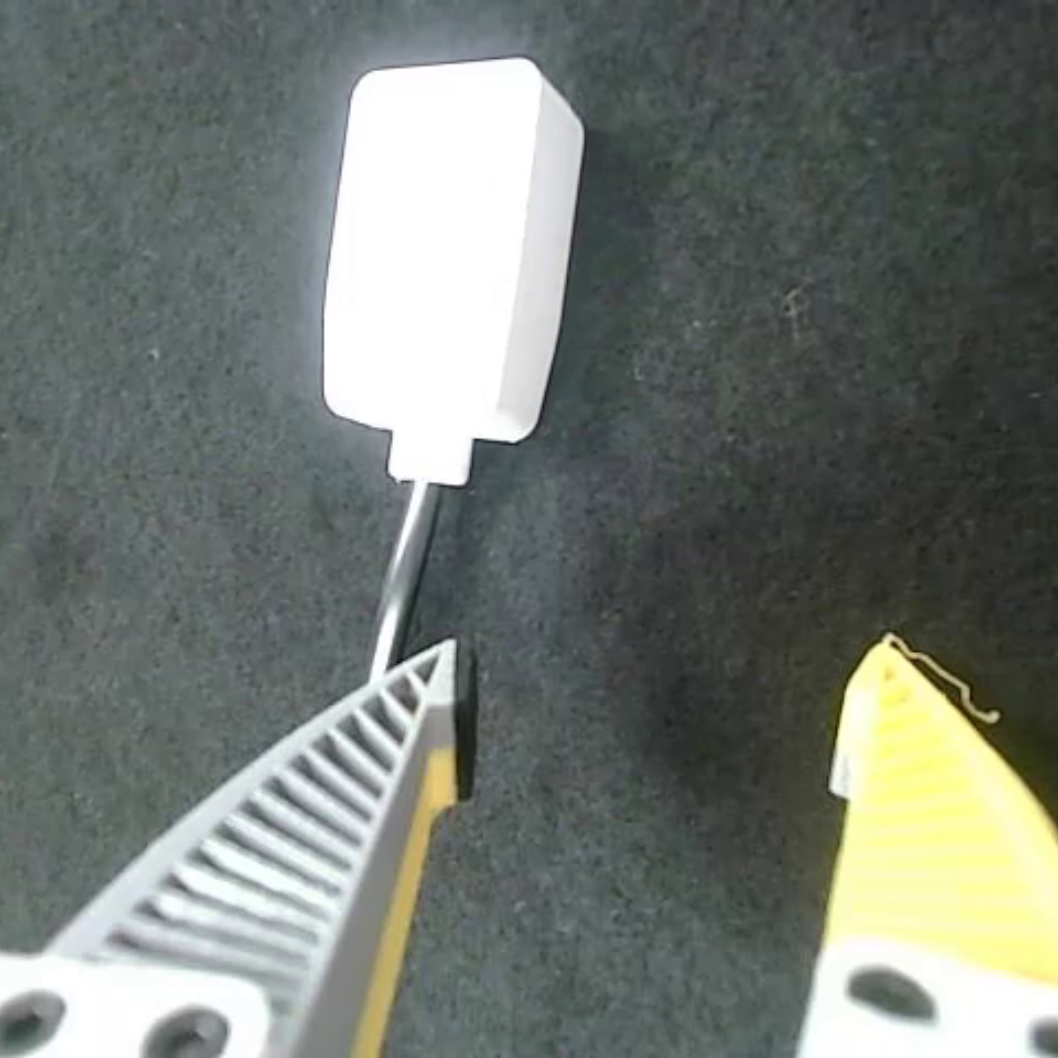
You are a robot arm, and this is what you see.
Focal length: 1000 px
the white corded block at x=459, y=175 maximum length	0.058 meters.
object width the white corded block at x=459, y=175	0.033 meters.
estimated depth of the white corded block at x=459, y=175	0.136 meters.
